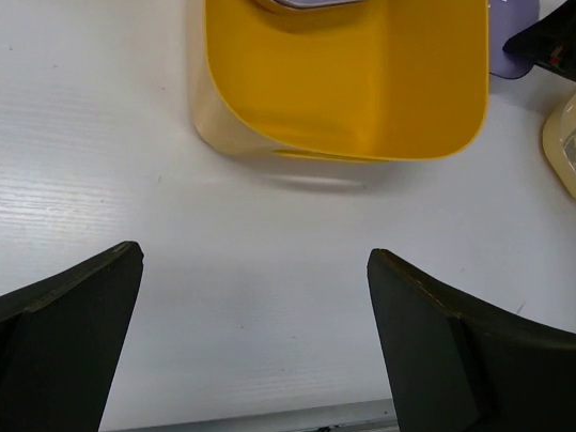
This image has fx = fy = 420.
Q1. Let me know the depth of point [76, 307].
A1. I'd say 101 mm.

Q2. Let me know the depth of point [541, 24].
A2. I'd say 426 mm.

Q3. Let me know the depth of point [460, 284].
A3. I'd say 433 mm.

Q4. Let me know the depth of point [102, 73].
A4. I'd say 308 mm.

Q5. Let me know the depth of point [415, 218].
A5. I'd say 417 mm.

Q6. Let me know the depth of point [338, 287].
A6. I'd say 378 mm.

